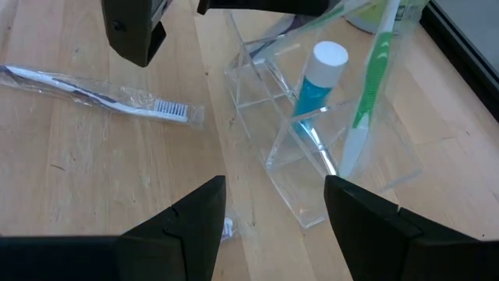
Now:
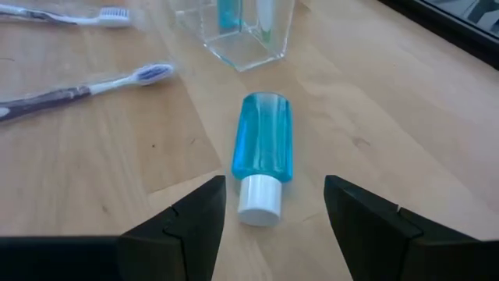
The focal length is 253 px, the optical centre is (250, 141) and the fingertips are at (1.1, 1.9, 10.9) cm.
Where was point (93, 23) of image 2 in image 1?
[146, 115]
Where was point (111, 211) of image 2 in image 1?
out of view
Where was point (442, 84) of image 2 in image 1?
out of view
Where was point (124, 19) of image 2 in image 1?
[180, 118]
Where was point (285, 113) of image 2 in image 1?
out of view
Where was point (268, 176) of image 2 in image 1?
out of view
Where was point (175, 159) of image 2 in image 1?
out of view
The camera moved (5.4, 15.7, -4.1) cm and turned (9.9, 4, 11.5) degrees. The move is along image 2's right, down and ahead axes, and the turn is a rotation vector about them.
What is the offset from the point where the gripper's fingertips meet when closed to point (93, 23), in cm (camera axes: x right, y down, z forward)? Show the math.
Same point in image 1: (146, 115)
Lens distortion: small
Without the rotation = (146, 115) rotated by (-9.9, -4, -11.5) degrees = (125, 182)
Parallax in y = 182 - 23 = 159 px
Pixels from centre = 182 - 141 = 41 px
Depth = (focal length * move down - pixels from centre * move ahead) / parallax = (253 * 15.7 - 41 * (-4.1)) / 159 = (3972.1 - (-168.1)) / 159 = 4140.2 / 159 = 26.0 cm
Right of the camera ≈ -16.4 cm
Down from the camera ≈ -12.4 cm
Offset = (right, down, depth) - fingertips = (-16.4, -12.4, 26.0) - (1.1, 1.9, 10.9) = (-17.5, -14.3, 15.1) cm
Is that point where the fingertips would close? no
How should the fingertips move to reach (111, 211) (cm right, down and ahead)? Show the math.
Same point in image 1: out of view, so can't triangulate
Depth ≈ 13.7 cm
Right of the camera = (x - centre x) * depth / focal length = (111 - 250) * 13.7 / 253 = -7.5 cm
Down from the camera = (y - centre y) * depth / focal length = (211 - 141) * 13.7 / 253 = 3.8 cm
Offset = (right, down, depth) - fingertips = (-7.5, 3.8, 13.7) - (1.1, 1.9, 10.9) = (-8.6, 1.9, 2.8) cm
Is that point where the fingertips would close? no
